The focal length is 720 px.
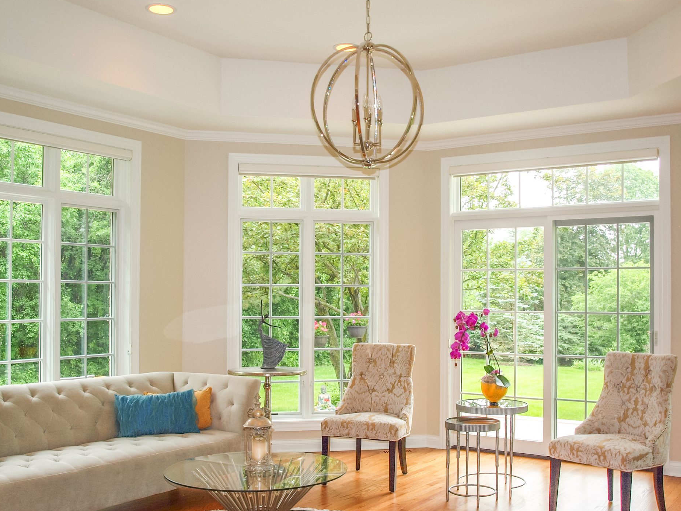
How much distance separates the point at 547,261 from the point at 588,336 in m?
0.70

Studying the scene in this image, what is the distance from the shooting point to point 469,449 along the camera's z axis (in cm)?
582

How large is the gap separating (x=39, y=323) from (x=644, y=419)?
4.14 m

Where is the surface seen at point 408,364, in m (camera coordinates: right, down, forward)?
(0.52, 0.83, 5.46)

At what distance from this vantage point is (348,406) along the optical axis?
5478mm

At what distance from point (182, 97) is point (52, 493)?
113 inches

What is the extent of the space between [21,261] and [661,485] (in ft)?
14.6

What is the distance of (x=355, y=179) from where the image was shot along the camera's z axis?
6.42 metres

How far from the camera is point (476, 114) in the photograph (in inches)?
221

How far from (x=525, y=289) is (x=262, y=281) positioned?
2.24 meters

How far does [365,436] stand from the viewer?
497 cm

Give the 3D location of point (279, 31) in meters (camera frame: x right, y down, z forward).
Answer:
(-0.41, -1.53, 5.01)

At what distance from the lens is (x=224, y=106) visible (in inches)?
221

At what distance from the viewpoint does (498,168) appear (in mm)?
6129

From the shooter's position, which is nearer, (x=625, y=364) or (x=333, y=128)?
(x=625, y=364)

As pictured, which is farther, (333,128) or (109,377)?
(333,128)

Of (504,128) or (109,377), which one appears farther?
(504,128)

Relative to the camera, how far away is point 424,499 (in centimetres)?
461

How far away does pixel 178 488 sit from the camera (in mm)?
4849

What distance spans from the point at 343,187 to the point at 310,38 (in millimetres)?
1581

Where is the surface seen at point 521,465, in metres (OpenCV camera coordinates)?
(1.43, 1.65, 5.58)
